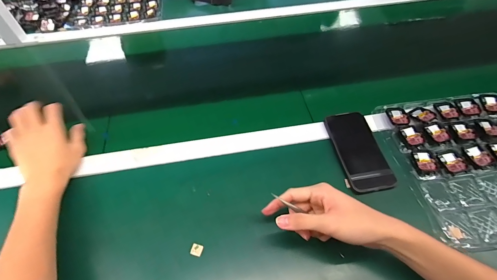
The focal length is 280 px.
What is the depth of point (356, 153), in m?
0.493
